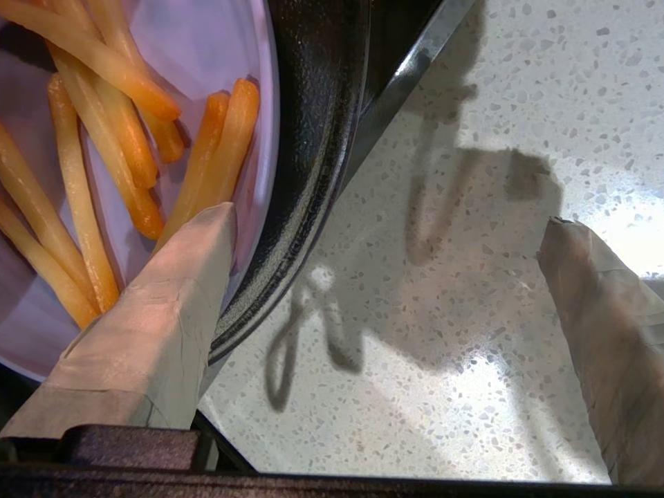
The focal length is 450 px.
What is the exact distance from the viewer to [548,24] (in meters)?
0.16

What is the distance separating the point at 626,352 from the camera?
0.279 ft

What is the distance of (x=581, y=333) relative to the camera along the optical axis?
0.335 feet

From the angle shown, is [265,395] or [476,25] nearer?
[476,25]

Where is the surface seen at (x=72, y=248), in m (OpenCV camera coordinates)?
(-0.102, 0.000, 0.178)

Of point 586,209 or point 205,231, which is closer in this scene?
point 205,231

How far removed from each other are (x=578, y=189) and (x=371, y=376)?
127mm

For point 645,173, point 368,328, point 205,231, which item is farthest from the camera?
point 368,328

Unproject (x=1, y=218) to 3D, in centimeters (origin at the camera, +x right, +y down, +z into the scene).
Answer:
(-13.5, -1.3, 18.5)

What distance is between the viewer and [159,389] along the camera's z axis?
77 millimetres

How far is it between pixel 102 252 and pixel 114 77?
0.06 meters

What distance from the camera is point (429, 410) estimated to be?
0.21 m

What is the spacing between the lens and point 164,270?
0.10 metres

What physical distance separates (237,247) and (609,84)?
0.14 metres

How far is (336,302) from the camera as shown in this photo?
8.79 inches

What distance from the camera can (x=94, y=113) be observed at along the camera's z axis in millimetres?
154

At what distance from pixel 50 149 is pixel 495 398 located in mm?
214

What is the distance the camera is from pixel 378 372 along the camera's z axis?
219mm

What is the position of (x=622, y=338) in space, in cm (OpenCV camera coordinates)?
(5.9, 1.8, 8.6)

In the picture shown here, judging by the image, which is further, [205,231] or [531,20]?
[531,20]

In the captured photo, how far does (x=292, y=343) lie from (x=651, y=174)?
0.18m

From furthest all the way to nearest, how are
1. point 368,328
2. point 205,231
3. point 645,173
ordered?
point 368,328
point 645,173
point 205,231
